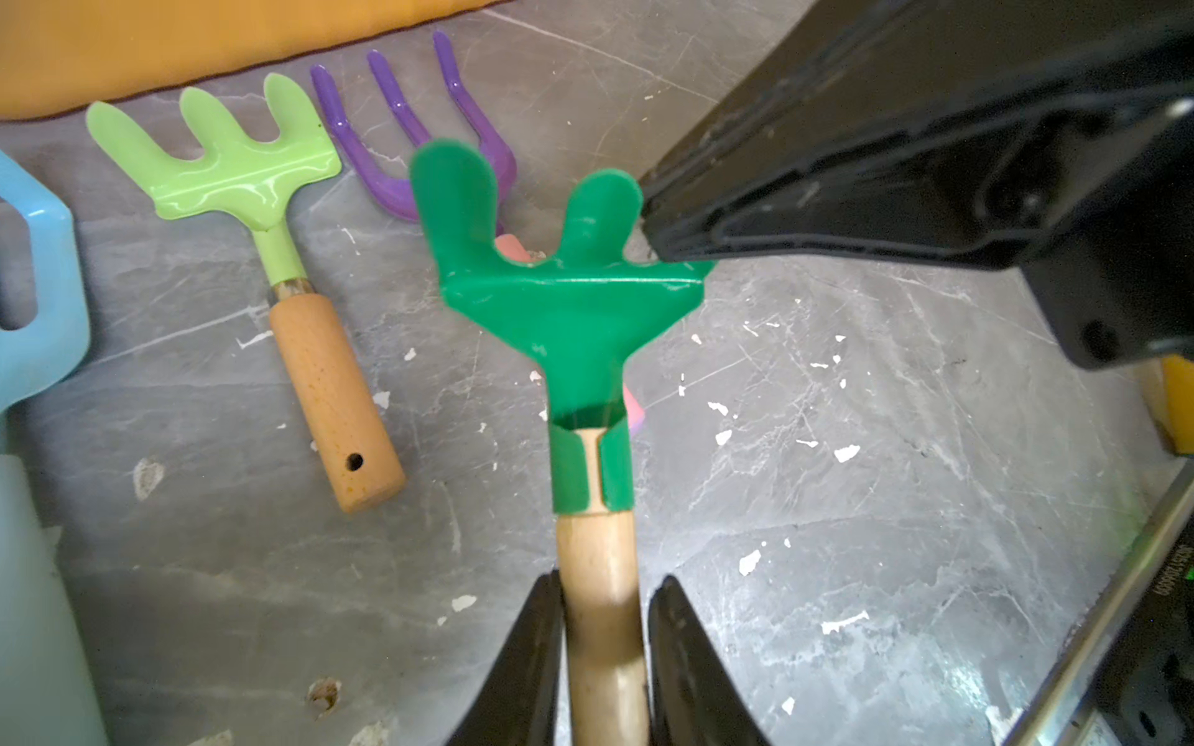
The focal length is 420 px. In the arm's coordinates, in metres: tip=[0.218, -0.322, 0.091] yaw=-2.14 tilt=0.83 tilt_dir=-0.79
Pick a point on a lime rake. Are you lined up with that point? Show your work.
Lime rake: at (247, 174)
Where the gripper would land, going straight down: (600, 597)
Error right in the picture ~ -0.139 m
Error up in the picture ~ 0.147 m
Picture right, in the arm's axes = (cos(yaw), sin(yaw)) = (cos(-2.14), sin(-2.14)) = (-0.539, -0.842)
Picture up, in the arm's axes = (-sin(yaw), cos(yaw)) = (0.842, -0.539)
Move = error right * picture right + error up * picture up = -0.139 * (-0.539, -0.842) + 0.147 * (0.842, -0.539) = (0.199, 0.038) m
Goal = tip + move = (0.218, -0.322) + (0.199, 0.038) = (0.417, -0.284) m
Distance to move = sqrt(0.199**2 + 0.038**2) = 0.203 m
Lined up (within 0.02 m)? 0.203 >= 0.02, so no
